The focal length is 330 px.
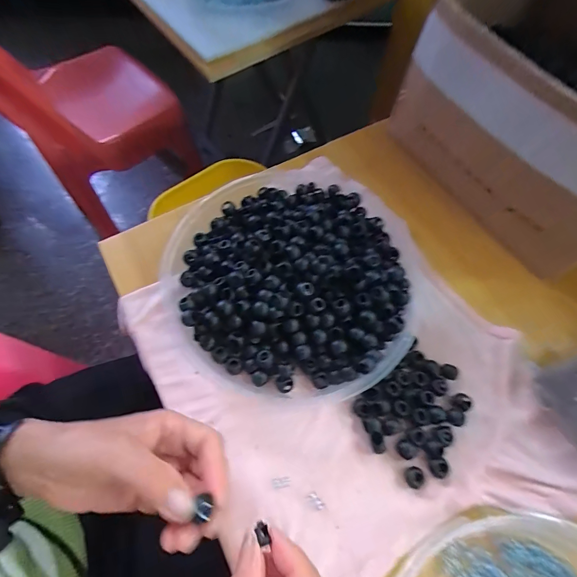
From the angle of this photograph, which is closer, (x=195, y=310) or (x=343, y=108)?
(x=195, y=310)

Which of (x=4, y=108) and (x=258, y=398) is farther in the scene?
(x=4, y=108)

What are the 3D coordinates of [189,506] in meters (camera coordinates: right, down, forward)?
(-0.057, 0.126, 0.190)

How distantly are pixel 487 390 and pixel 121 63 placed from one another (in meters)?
0.947

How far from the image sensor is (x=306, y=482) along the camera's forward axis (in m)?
0.261

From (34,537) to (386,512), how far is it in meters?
0.287

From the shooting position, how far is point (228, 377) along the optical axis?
0.961 ft

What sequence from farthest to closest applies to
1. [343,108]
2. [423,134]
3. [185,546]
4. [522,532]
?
[343,108], [423,134], [522,532], [185,546]

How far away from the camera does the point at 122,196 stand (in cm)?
108.2

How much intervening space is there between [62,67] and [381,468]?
1032 millimetres

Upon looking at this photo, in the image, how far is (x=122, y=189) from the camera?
3.457 ft

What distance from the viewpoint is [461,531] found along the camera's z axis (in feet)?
0.802

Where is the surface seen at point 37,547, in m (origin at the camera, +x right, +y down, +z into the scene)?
(-0.206, 0.213, 0.271)

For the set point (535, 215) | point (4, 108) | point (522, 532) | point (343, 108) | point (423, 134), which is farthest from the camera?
point (343, 108)

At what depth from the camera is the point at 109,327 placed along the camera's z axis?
0.853m

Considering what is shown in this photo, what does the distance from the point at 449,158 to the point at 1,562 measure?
0.540 m

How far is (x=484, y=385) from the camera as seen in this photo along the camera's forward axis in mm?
293

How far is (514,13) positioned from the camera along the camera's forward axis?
38.3 cm

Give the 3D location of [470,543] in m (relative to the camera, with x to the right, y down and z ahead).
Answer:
(0.134, 0.188, 0.243)

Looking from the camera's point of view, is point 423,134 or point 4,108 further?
point 4,108

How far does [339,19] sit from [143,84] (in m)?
0.500

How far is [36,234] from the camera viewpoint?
953 mm

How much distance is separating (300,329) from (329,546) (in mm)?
162
